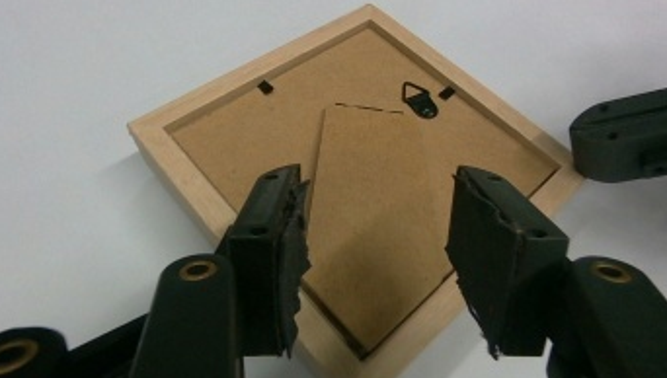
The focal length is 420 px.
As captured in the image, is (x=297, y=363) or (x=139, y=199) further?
(x=139, y=199)

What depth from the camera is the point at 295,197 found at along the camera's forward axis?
9.6 centimetres

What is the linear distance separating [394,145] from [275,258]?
0.091m

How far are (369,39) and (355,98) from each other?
36mm

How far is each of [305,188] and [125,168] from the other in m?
0.102

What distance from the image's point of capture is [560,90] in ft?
0.723

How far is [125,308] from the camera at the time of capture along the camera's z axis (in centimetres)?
14.7

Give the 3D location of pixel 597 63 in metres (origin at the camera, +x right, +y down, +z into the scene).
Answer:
(0.149, -0.071, 0.234)

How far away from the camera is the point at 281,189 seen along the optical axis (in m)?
0.092

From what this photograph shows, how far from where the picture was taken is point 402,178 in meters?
0.148

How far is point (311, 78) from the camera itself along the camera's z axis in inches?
6.82

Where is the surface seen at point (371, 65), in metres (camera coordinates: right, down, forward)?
(0.016, -0.053, 0.180)

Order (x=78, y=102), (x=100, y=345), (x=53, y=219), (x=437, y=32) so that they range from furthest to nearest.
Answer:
1. (x=437, y=32)
2. (x=78, y=102)
3. (x=53, y=219)
4. (x=100, y=345)

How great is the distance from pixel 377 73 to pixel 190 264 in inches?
5.10

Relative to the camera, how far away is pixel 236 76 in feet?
0.545

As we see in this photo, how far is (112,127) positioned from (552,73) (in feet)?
0.732

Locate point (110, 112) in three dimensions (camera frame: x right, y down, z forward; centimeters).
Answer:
(-10.1, -3.5, 19.1)

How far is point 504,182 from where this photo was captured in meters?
0.090

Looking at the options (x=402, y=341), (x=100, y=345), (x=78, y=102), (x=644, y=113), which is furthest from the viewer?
(x=78, y=102)

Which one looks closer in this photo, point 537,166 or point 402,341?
point 402,341

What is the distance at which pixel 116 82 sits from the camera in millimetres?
201

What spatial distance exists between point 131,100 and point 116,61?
1.10 inches

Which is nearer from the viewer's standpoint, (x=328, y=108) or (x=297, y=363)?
(x=297, y=363)
